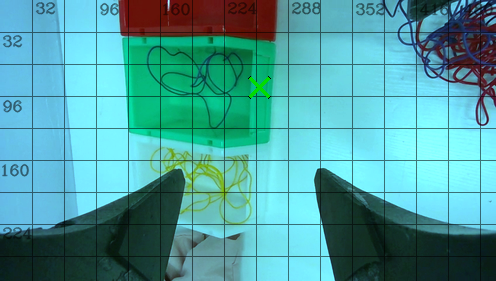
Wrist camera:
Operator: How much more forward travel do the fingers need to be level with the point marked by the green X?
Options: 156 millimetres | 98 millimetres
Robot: 156 millimetres
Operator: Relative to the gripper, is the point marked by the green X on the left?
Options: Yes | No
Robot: No
